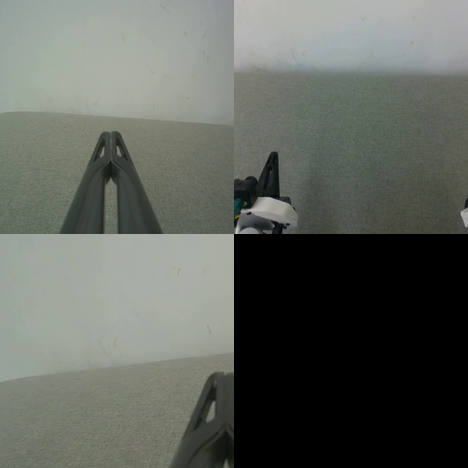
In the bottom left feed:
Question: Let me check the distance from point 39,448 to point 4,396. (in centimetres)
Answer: approx. 25.4 centimeters

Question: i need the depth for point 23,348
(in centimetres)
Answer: approx. 89.4 centimeters

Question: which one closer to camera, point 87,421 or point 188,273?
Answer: point 87,421

